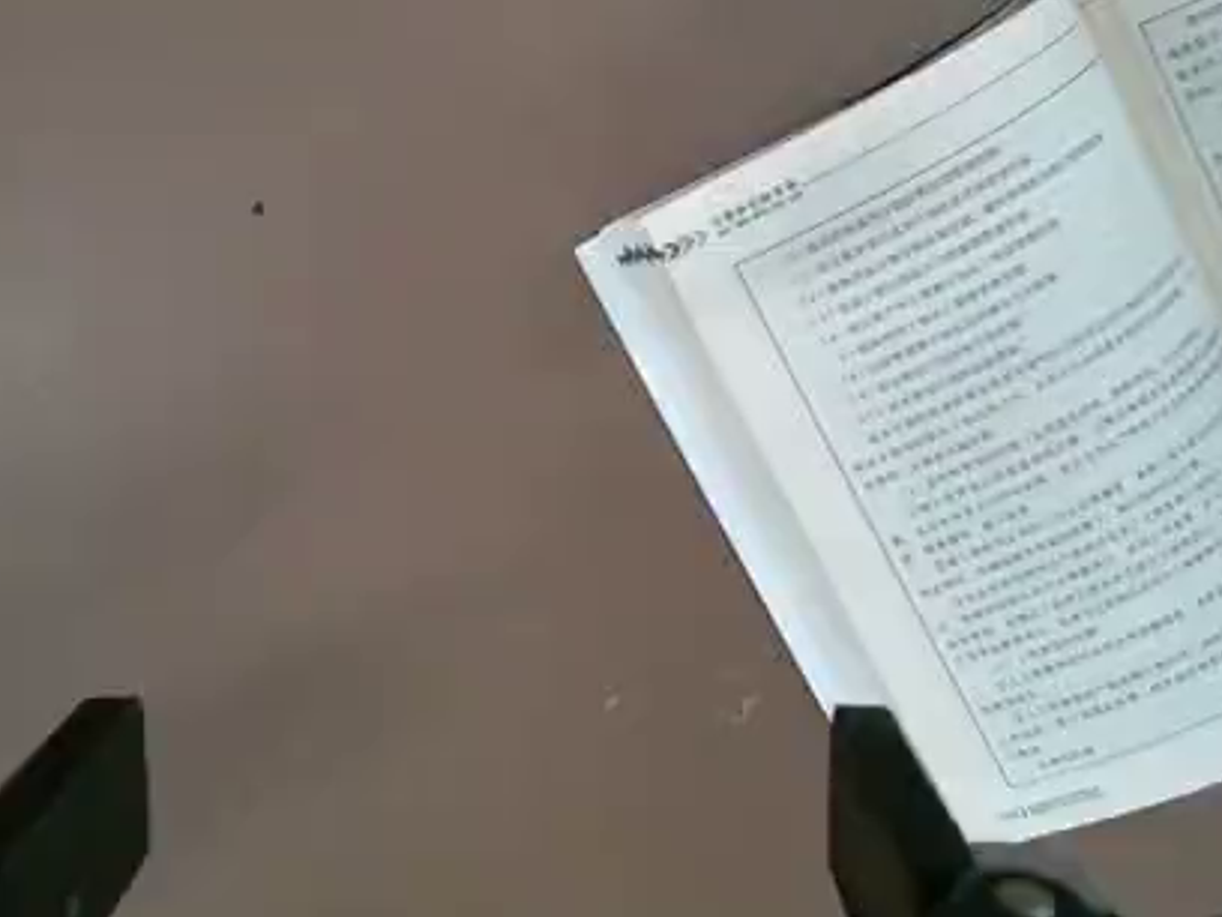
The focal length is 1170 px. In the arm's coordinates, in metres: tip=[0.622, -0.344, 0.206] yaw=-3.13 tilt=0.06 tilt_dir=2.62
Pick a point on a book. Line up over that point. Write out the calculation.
Book: at (1094, 418)
Going straight down, the gripper lands at: (506, 400)
Error right in the picture ≈ 0.168 m
Error up in the picture ≈ 0.000 m
Picture right, in the arm's axes = (cos(yaw), sin(yaw)) = (cos(-3.13), sin(-3.13)) = (-1.000, -0.012)
Picture up, in the arm's axes = (-sin(yaw), cos(yaw)) = (0.012, -1.000)
Move = error right × picture right + error up × picture up = 0.168 × (-1.000, -0.012) + 0.000 × (0.012, -1.000) = (-0.168, -0.002) m
Goal = tip + move = (0.622, -0.344) + (-0.168, -0.002) = (0.454, -0.346) m
Distance to move = √((-0.168)² + (-0.002)²) = 0.168 m
Already lined up (within 0.02 m)? 0.168 ≥ 0.02, so no
